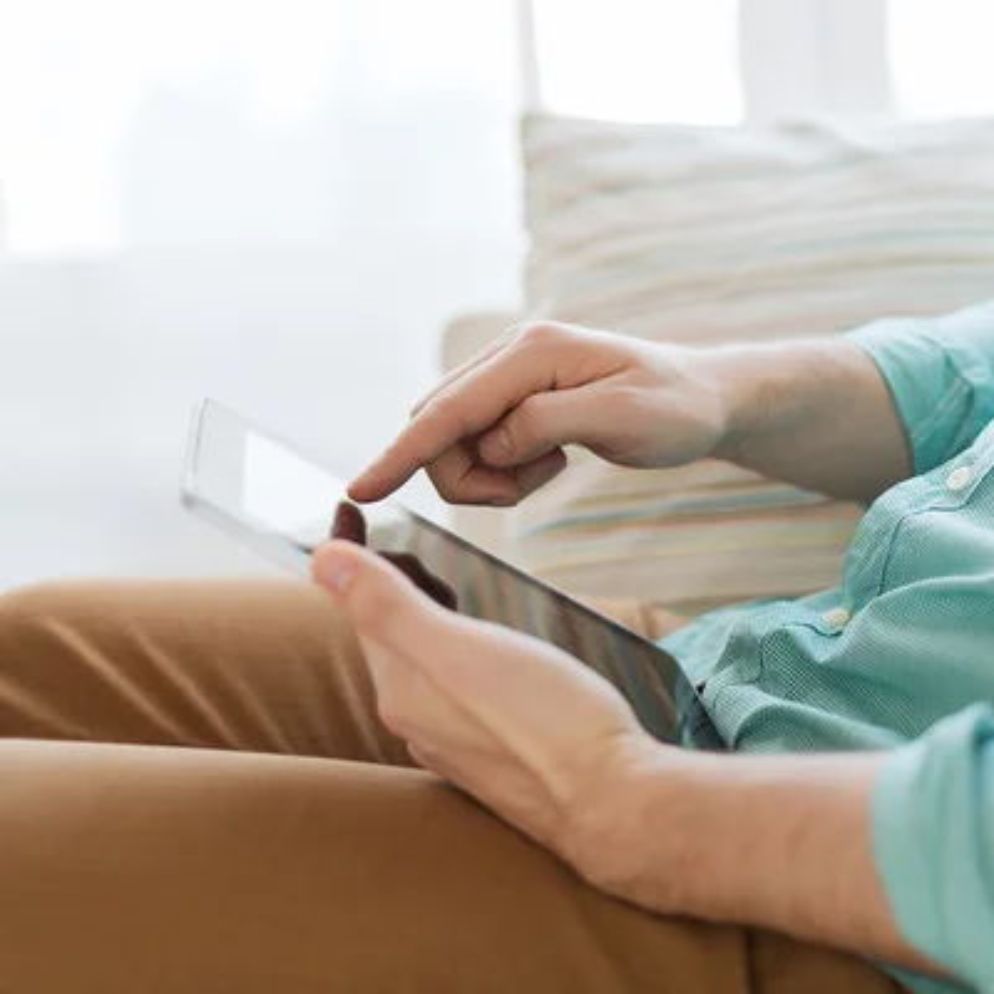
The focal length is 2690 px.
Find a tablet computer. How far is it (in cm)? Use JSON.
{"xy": [426, 550], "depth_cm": 103.4}
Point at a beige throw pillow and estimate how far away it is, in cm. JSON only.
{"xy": [774, 287], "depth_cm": 139.9}
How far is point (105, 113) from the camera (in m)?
1.79
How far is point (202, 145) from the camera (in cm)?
181.3
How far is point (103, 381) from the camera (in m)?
1.85
